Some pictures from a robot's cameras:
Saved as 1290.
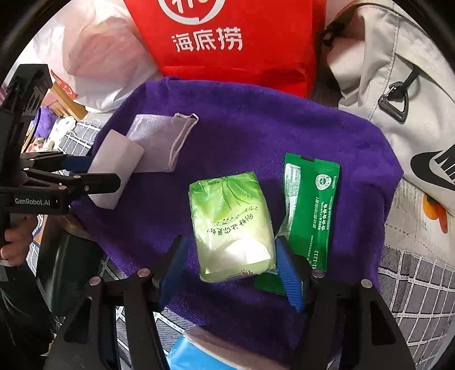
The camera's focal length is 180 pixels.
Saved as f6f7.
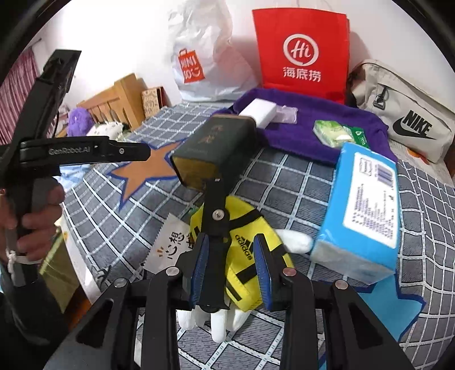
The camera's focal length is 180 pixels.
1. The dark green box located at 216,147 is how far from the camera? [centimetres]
20.8 centimetres
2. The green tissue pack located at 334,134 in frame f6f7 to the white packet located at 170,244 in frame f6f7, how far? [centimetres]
29.5 centimetres
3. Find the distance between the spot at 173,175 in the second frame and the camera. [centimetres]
27.7 centimetres
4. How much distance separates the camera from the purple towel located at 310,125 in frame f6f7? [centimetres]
32.1 centimetres
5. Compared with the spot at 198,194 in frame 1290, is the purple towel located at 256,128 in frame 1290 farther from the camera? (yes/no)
yes
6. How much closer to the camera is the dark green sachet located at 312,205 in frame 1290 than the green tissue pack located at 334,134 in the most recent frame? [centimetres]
11.6 centimetres
